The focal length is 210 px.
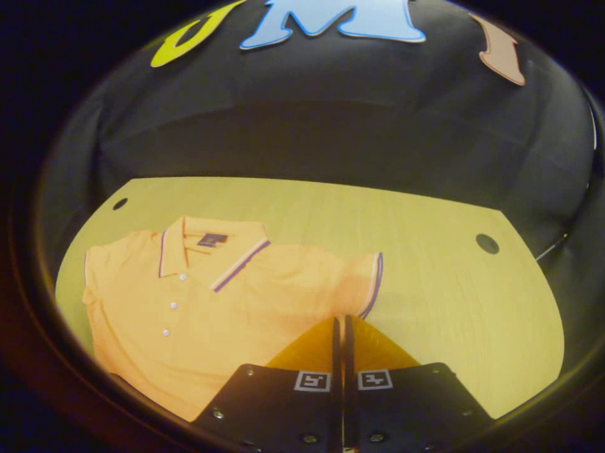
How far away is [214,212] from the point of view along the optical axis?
0.36 metres

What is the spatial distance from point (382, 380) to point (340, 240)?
0.24 metres

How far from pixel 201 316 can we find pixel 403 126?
474mm

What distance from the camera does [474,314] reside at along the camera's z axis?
155 mm

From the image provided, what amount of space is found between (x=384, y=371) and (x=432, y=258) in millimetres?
243

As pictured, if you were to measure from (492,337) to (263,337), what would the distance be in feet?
0.86

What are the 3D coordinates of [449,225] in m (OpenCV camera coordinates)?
(0.277, -0.004, 0.310)

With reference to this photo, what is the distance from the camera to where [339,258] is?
10.22 inches

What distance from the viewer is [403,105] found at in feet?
0.94

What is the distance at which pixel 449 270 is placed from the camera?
0.22 m

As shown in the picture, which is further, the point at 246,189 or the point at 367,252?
the point at 246,189

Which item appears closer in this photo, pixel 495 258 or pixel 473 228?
pixel 495 258

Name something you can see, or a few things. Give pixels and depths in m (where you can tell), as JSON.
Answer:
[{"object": "shirt", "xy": [201, 302], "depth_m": 0.203}, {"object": "striped sleeve", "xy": [365, 277]}]

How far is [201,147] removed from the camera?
43.5 cm

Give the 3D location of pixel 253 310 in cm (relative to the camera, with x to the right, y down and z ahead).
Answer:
(-5.7, 10.1, 19.8)

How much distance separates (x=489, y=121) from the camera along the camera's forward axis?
230 mm

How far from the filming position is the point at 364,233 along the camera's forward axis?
0.30 meters

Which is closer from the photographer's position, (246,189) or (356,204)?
(356,204)
